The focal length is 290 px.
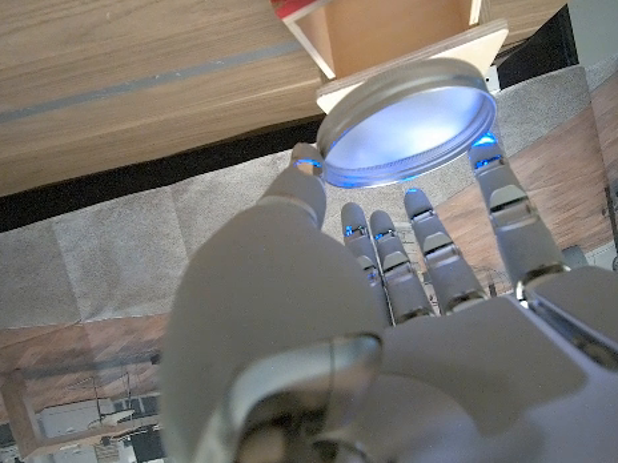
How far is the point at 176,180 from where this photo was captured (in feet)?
2.050

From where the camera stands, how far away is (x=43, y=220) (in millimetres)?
650

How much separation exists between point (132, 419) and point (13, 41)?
1.989 ft

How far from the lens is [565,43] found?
531mm

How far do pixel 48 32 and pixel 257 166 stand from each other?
323 millimetres

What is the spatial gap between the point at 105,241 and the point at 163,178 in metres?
0.153

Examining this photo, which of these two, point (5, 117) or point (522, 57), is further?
point (522, 57)

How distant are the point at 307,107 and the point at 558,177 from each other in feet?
1.660

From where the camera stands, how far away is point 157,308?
1.998ft

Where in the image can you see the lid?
(408, 103)

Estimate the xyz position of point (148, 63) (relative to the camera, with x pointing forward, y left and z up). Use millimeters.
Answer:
(348, 171, 167)

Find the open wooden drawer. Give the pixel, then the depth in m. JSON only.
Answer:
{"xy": [398, 21], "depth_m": 0.246}

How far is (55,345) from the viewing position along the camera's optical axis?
630 millimetres

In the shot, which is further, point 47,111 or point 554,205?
point 554,205

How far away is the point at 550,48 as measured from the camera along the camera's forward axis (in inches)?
20.97

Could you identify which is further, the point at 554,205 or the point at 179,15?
the point at 554,205

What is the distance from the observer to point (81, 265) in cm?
61.9

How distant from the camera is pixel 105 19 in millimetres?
281

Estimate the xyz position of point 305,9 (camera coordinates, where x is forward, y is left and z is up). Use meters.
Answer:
(0.172, 0.001, 0.115)
